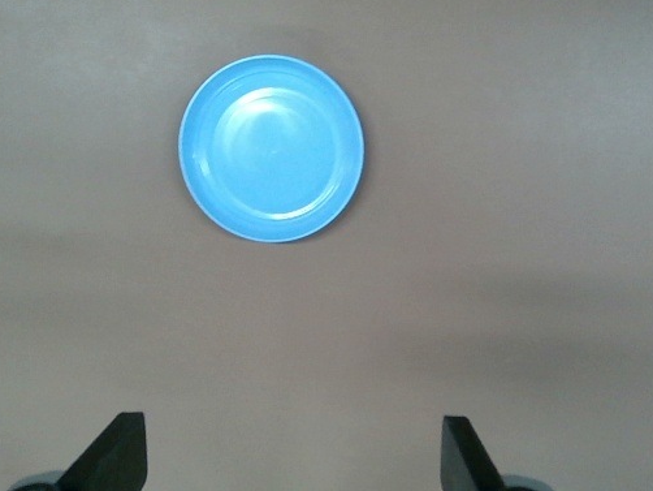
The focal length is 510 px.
Seen from the camera, pixel 331,153 lies at a depth of 56.2 cm.
In this image, the depth of pixel 522,240 is roughly 57.9 cm.
The range from the camera to pixel 281,140 is 56.1 cm.
Pixel 522,240 and pixel 331,153 are 24.3 cm apart.
Seen from the camera, pixel 453,210 lies at a depth of 57.5 cm.
The vector from pixel 453,210 to pixel 281,140 has a length of 21.0 cm.
The distance from the camera to pixel 602,28 is 53.2 cm.
